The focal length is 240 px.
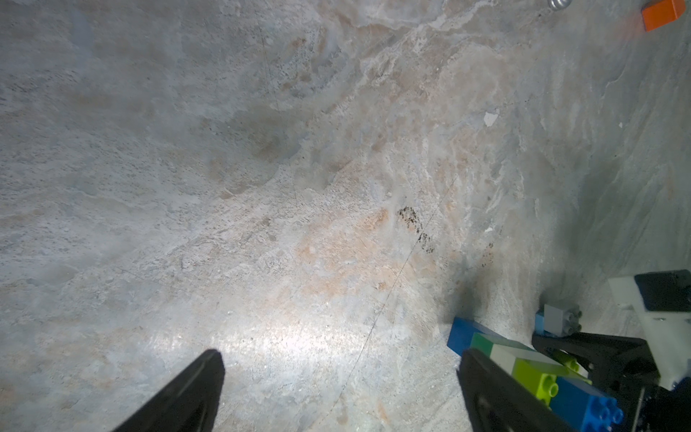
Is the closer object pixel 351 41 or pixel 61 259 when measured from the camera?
pixel 61 259

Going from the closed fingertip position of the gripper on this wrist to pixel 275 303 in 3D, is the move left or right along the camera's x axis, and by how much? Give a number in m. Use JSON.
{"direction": "left", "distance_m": 0.055}

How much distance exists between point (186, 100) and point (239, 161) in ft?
0.17

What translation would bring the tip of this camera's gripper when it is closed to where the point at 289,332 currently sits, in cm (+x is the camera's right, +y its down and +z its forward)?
(-4.5, 3.9, 11.3)

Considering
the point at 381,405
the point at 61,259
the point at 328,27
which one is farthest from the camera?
the point at 381,405

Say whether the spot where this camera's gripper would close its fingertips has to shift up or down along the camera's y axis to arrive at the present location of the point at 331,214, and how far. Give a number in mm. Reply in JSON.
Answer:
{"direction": "up", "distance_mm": 55}

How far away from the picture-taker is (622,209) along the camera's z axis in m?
0.36

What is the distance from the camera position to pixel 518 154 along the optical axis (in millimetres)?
280

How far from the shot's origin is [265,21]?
0.18 m

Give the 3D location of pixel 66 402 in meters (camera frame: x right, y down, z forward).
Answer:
(-0.186, 0.115, 0.162)

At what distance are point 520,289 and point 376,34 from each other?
31.1 centimetres

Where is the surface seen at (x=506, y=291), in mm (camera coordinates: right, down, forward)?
(196, 79, 289)

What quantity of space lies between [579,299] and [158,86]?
0.53m

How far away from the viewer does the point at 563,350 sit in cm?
27.2

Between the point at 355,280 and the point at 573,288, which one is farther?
the point at 573,288

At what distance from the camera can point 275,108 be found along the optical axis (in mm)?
191

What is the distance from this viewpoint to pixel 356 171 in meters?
0.22

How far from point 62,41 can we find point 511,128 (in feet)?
1.26

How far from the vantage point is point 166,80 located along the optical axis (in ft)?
0.55

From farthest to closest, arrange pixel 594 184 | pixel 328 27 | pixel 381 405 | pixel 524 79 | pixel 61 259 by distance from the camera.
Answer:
pixel 594 184 → pixel 524 79 → pixel 381 405 → pixel 328 27 → pixel 61 259

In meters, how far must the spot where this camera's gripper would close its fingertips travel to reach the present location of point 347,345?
0.14

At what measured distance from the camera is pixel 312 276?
0.21 meters

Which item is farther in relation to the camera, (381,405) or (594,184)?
(594,184)

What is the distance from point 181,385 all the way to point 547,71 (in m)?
0.42

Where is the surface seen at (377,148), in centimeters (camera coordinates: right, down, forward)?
(3.3, -6.2, 22.2)

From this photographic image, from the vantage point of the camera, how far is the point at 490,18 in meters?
0.25

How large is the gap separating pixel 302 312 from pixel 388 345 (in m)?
0.10
